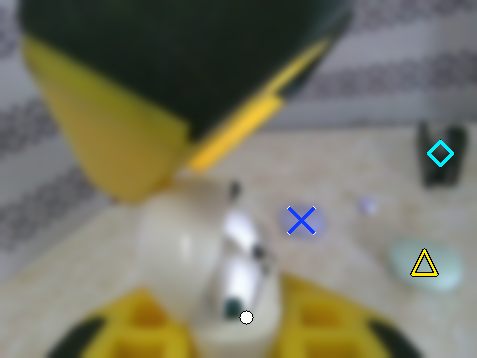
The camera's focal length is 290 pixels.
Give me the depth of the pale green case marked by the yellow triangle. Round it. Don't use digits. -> ten inches
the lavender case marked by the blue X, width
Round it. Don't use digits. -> two inches
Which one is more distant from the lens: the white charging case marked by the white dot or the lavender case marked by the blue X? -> the lavender case
